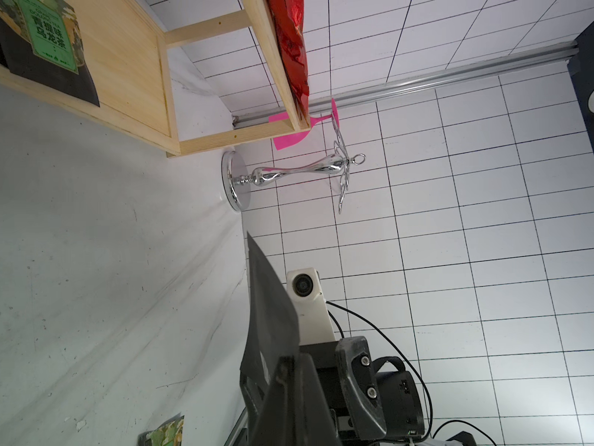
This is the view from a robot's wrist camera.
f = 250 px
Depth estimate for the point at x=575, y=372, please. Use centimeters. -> The depth is 60.6 centimeters.
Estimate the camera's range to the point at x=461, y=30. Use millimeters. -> I'd estimate 581 millimeters.
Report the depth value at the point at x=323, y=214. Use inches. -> Looks like 28.8 inches.
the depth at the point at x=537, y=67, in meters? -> The point at x=537, y=67 sits about 0.695 meters away.
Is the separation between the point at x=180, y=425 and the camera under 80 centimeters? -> yes
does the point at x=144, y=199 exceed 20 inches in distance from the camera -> no
